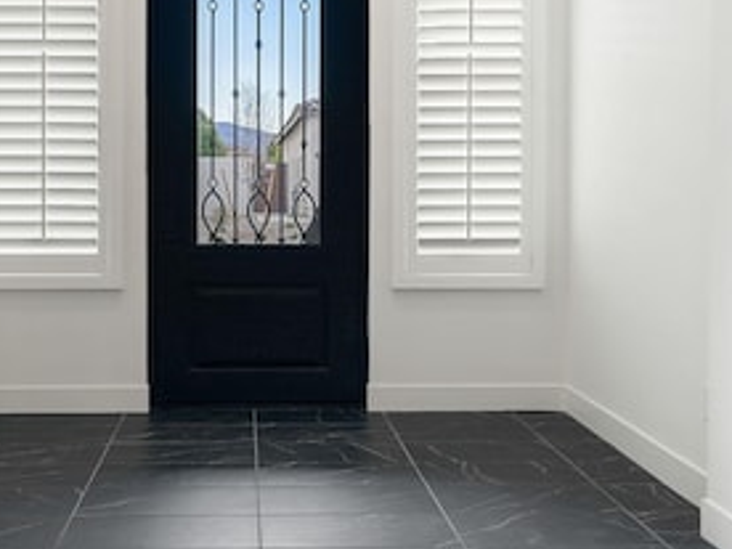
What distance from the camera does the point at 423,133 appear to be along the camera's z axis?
5.20 metres

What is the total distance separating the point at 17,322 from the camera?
5.04 meters

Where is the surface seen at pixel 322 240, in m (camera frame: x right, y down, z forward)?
(-0.22, -0.17, 5.27)

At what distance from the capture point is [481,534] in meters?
3.58

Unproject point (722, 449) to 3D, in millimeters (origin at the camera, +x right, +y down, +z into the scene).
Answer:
(1071, 520, 3484)

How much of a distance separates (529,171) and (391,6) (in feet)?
3.39

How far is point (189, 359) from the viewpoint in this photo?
5237 mm

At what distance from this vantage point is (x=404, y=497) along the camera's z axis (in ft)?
12.9

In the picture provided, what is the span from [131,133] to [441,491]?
2.22 metres

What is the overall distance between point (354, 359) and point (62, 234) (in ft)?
5.02

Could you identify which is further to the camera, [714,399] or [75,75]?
[75,75]

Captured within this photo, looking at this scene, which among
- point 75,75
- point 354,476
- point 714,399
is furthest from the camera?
point 75,75

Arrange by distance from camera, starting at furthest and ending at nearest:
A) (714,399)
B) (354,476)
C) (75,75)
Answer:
(75,75) → (354,476) → (714,399)

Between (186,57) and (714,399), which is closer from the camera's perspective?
(714,399)

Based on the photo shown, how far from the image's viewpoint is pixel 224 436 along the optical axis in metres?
4.74

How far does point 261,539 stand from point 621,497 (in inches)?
53.9

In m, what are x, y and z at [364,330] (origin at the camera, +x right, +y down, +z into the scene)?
(-0.02, 0.26, 5.31)

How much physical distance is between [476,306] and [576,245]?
0.56 m

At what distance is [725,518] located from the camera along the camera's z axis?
3484mm

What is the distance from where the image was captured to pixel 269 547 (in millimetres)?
3379

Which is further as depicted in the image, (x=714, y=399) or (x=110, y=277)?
(x=110, y=277)

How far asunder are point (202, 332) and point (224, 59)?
1.33 meters

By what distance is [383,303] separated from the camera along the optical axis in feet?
17.3
